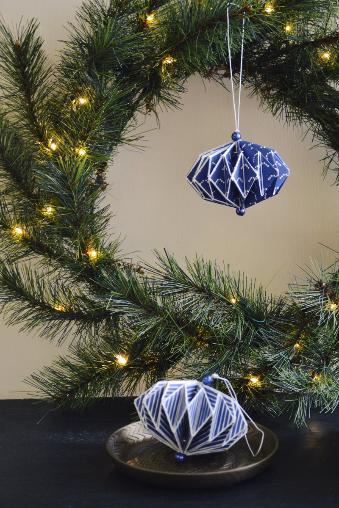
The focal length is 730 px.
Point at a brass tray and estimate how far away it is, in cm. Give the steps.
Pixel: (193, 467)
Opposite edges: (109, 454), (269, 461)
Apparent size = sqrt((269 - 109)^2 + (461 - 454)^2) = 160 px
Actual size ≈ 12.5 cm
Distance = focal length * actual size / apparent size = 730 * 12.5 / 160 = 57.0 cm
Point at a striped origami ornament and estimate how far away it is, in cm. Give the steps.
Pixel: (192, 416)
Opposite edges: (134, 403), (247, 429)
Apparent size = sqrt((247 - 134)^2 + (429 - 403)^2) = 116 px
Actual size ≈ 8.7 cm
Distance = focal length * actual size / apparent size = 730 * 8.7 / 116 = 54.7 cm
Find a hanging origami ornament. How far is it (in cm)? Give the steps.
Pixel: (239, 167)
Opposite edges: (239, 214), (243, 19)
Apparent size = sqrt((243 - 239)^2 + (214 - 19)^2) = 195 px
Actual size ≈ 15.3 cm
Distance = focal length * actual size / apparent size = 730 * 15.3 / 195 = 57.3 cm
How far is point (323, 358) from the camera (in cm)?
58.9
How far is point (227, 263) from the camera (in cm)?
74.9
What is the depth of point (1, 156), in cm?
67.5
